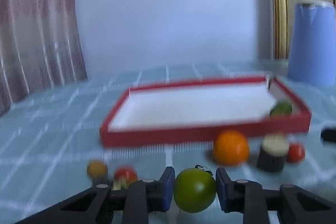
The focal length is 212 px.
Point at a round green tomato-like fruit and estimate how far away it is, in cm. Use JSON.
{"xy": [193, 190], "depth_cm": 13.5}
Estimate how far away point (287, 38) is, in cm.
95.4
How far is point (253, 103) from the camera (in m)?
0.402
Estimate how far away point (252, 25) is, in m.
1.051
